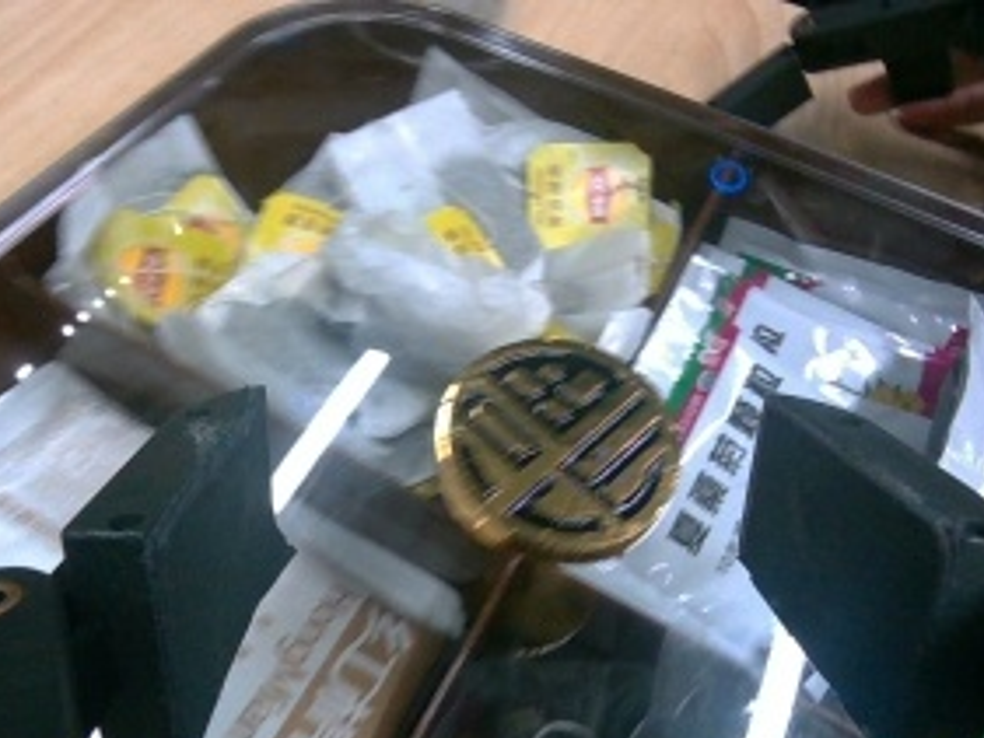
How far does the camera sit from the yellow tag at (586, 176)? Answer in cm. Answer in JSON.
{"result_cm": 20.4}
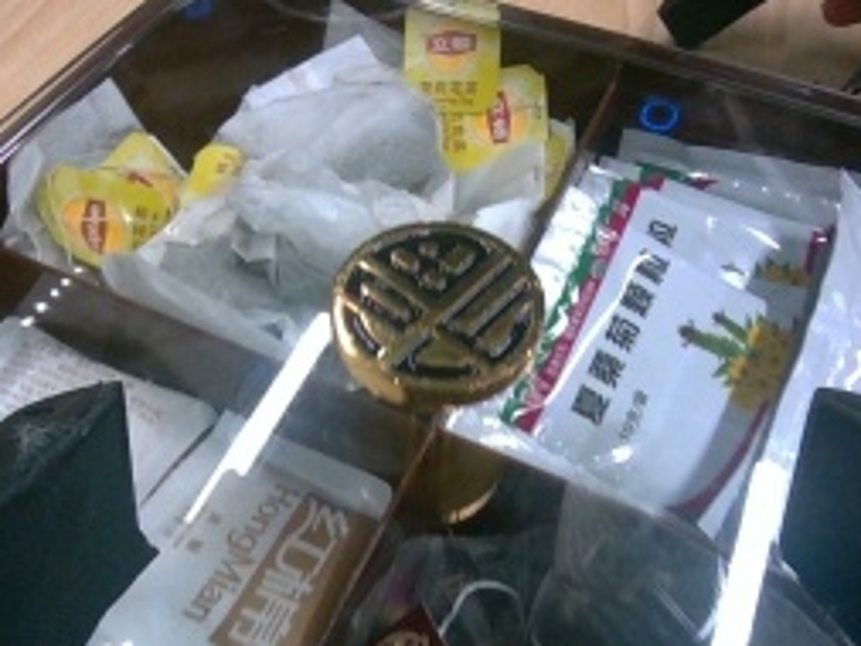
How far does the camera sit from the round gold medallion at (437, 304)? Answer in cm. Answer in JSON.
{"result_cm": 11.2}
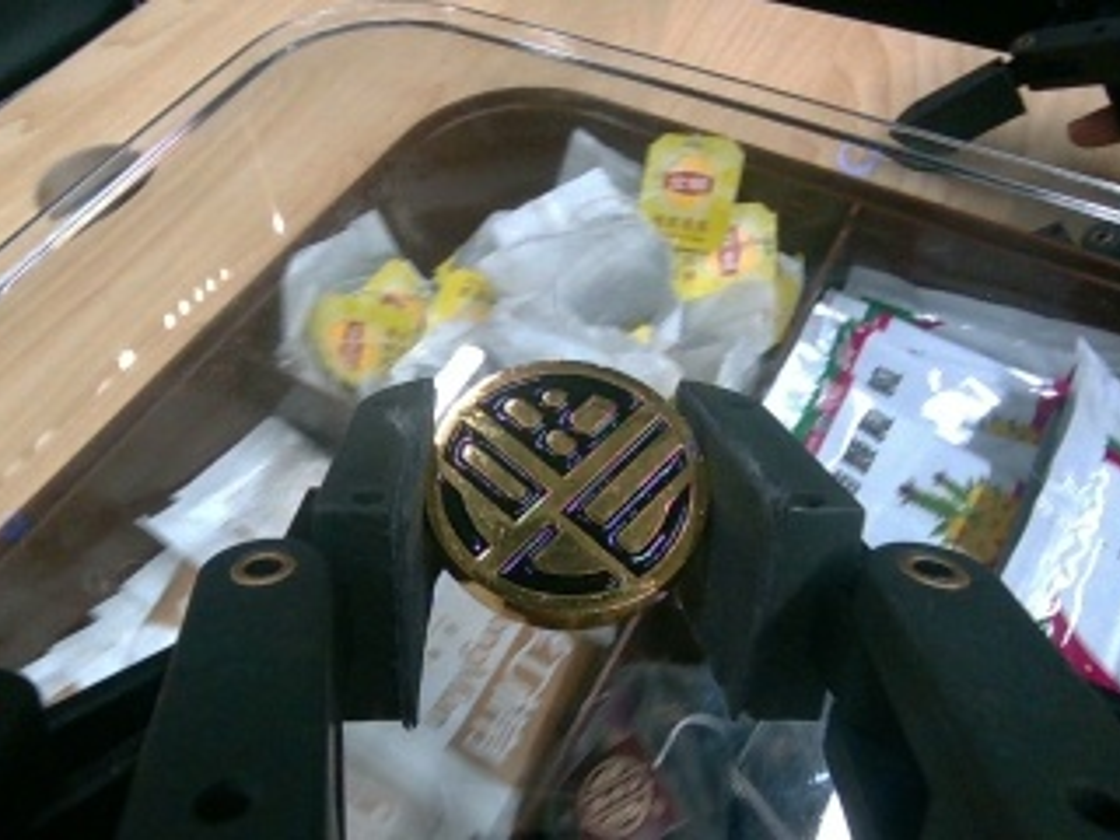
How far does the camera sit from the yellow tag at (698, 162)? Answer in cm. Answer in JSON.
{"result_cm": 22.4}
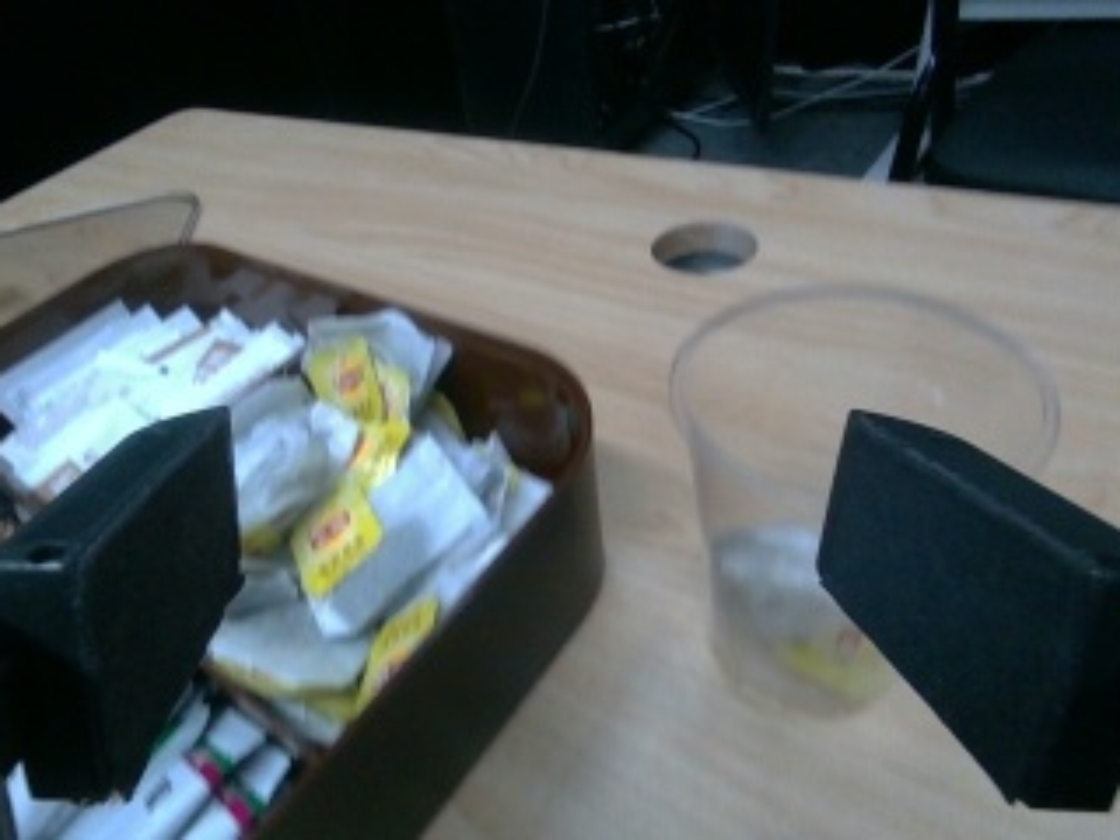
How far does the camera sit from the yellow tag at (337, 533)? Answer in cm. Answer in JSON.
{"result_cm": 22.3}
